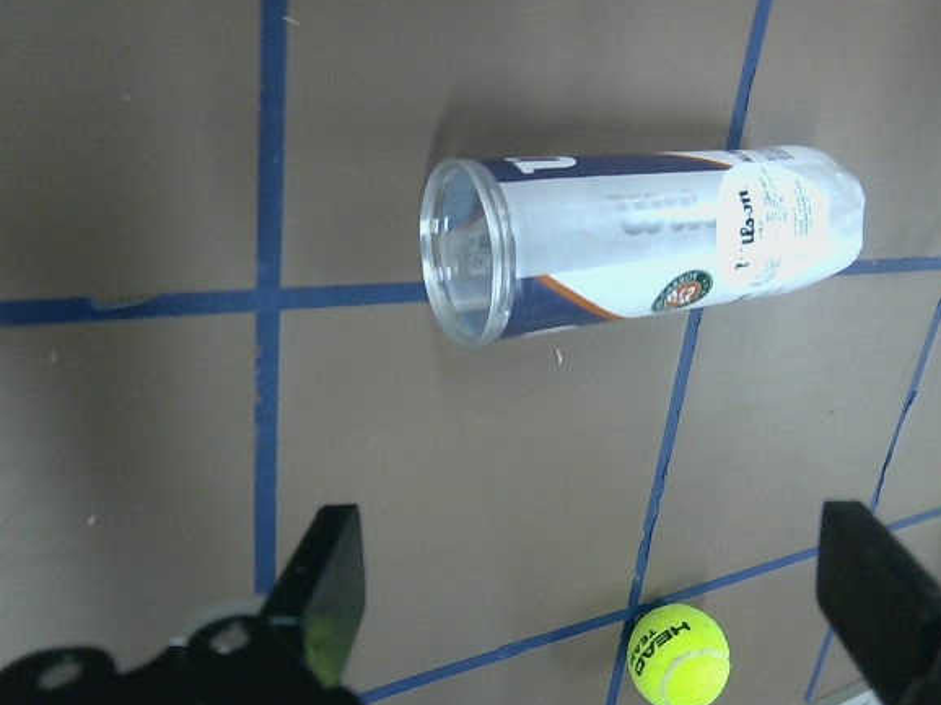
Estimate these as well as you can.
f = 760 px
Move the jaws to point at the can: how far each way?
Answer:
2.6 centimeters right; 4.2 centimeters up
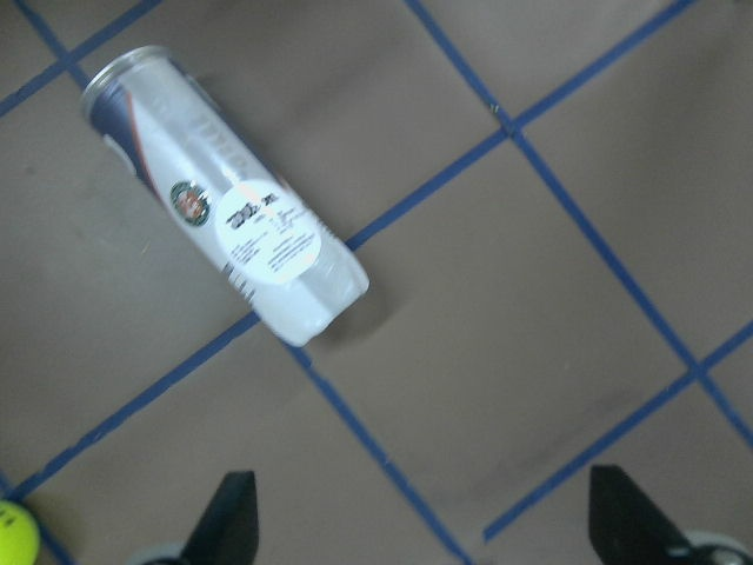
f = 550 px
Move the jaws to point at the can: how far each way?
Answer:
10.9 centimeters left; 9.1 centimeters up
